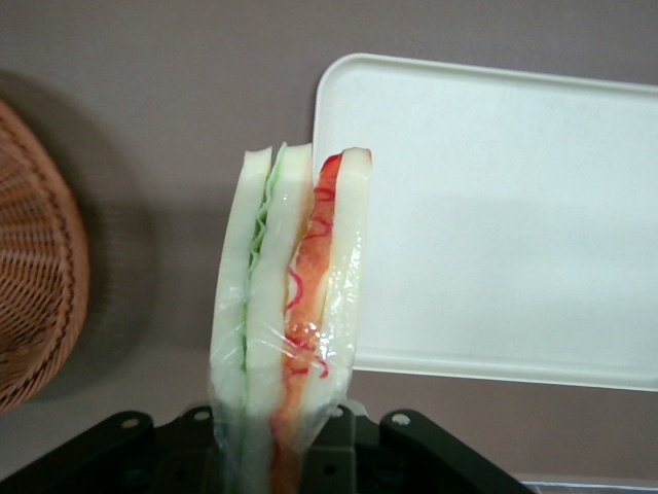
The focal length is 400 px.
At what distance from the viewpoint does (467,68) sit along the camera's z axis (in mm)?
317

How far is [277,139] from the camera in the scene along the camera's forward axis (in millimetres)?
332

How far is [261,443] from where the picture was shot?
119 mm

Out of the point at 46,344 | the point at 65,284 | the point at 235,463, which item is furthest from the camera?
the point at 46,344

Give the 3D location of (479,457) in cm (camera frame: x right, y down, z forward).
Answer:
(3.6, 5.0, 9.6)

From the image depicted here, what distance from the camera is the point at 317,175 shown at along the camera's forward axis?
0.328 m

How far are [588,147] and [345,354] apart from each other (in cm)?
32.0

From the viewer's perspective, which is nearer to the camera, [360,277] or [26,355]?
[360,277]

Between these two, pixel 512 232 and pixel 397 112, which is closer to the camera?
pixel 397 112

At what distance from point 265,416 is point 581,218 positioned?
1.119 ft

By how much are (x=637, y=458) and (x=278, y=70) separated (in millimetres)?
514

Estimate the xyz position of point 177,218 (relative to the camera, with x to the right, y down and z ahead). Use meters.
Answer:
(-0.134, -0.029, 0.345)

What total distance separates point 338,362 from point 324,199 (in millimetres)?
60

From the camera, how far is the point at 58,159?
1.084 ft

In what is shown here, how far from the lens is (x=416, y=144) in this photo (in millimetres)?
333

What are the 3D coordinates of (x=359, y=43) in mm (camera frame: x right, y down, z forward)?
(22, -166, 315)

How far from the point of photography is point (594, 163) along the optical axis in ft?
1.111

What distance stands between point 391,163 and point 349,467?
0.283 m

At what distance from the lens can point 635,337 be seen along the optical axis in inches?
14.87

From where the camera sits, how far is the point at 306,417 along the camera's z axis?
120 millimetres

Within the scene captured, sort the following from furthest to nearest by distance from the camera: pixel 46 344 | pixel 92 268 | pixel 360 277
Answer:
pixel 92 268 > pixel 46 344 > pixel 360 277

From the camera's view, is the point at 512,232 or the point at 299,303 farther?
the point at 512,232

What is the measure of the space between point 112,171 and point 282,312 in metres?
0.279
